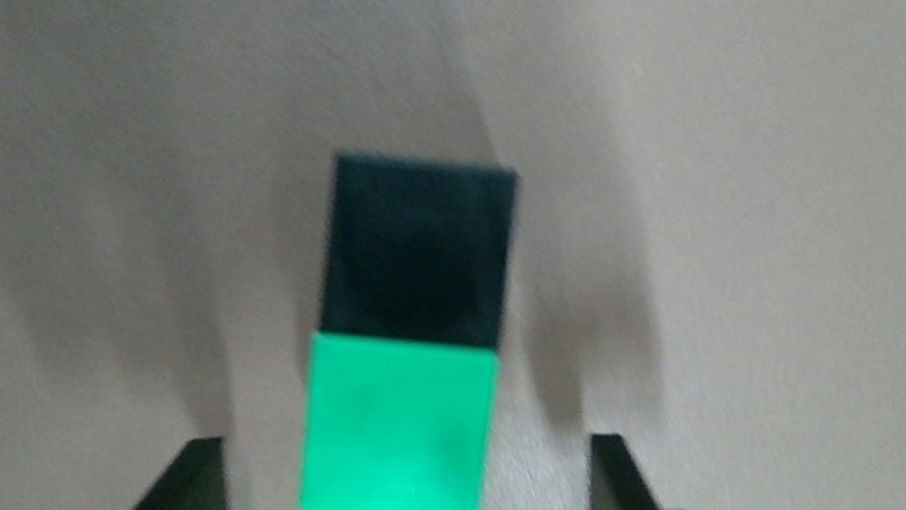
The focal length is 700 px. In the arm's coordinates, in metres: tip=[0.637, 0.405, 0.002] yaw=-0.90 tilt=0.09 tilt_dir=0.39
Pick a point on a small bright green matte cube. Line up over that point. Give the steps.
Small bright green matte cube: at (398, 406)
Where the gripper would land: (407, 454)
Error right in the picture ≈ 0.001 m
Error up in the picture ≈ 0.025 m
Picture right, in the arm's axes = (cos(yaw), sin(yaw)) = (cos(-0.90), sin(-0.90)) = (0.622, -0.783)
Picture up, in the arm's axes = (-sin(yaw), cos(yaw)) = (0.783, 0.622)
Move = error right × picture right + error up × picture up = 0.001 × (0.622, -0.783) + 0.025 × (0.783, 0.622) = (0.020, 0.015) m
New position = tip + move = (0.637, 0.405) + (0.020, 0.015) = (0.657, 0.420) m
Distance to move = √(0.020² + 0.015²) = 0.025 m
Lined up to begin with (within 0.02 m)? 0.025 ≥ 0.02, so no
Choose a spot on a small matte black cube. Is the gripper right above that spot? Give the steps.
Small matte black cube: at (418, 229)
Where the gripper would land: (407, 454)
Error right in the picture ≈ 0.005 m
Error up in the picture ≈ 0.056 m
Picture right, in the arm's axes = (cos(yaw), sin(yaw)) = (cos(-0.90), sin(-0.90)) = (0.622, -0.783)
Picture up, in the arm's axes = (-sin(yaw), cos(yaw)) = (0.783, 0.622)
Move = error right × picture right + error up × picture up = 0.005 × (0.622, -0.783) + 0.056 × (0.783, 0.622) = (0.047, 0.031) m
New position = tip + move = (0.637, 0.405) + (0.047, 0.031) = (0.684, 0.436) m
Distance to move = √(0.047² + 0.031²) = 0.056 m
Lined up (within 0.02 m)? 0.056 ≥ 0.02, so no
